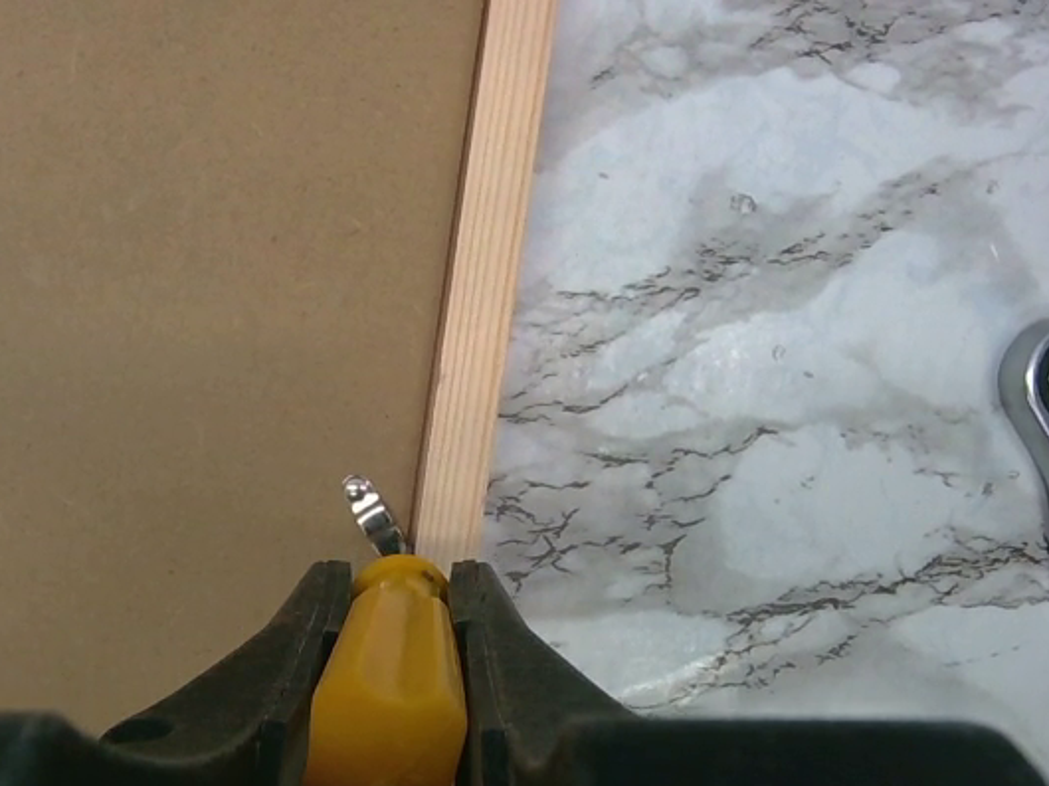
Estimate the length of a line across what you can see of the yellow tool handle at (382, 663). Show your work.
Actual size ≈ 1.6 cm
Edges: (329, 655), (460, 675)
Size in pixels = √((460 − 329)² + (675 − 655)²) = 133 px
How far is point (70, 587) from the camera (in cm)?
19.9
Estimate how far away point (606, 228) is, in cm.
20.1
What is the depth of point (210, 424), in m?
0.20
